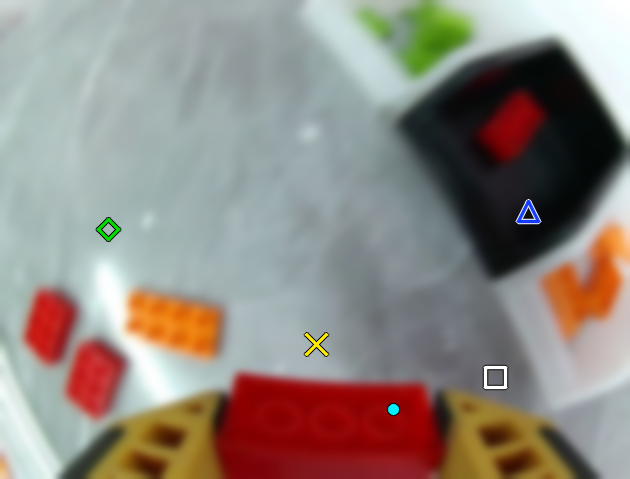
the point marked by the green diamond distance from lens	20.8 cm
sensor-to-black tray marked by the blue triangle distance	23.1 cm
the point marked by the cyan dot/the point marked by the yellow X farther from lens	The point marked by the yellow X
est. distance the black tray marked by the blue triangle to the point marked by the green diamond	31.8 cm
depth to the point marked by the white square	21.1 cm
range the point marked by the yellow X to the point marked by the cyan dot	12.3 cm
